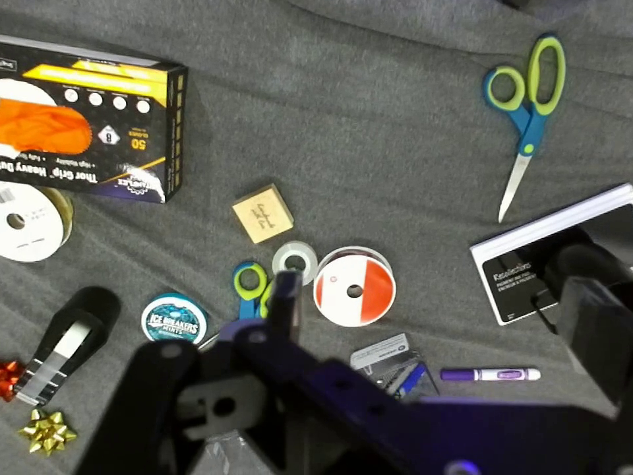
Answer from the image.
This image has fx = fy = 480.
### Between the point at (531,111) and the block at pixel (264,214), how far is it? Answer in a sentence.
My estimate is 30.6 centimeters.

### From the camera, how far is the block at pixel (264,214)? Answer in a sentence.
The camera is 53.5 centimeters from the block at pixel (264,214).

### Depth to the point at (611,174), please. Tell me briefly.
Close to 53.9 centimeters.

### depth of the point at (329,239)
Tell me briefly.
About 57.6 centimeters from the camera.

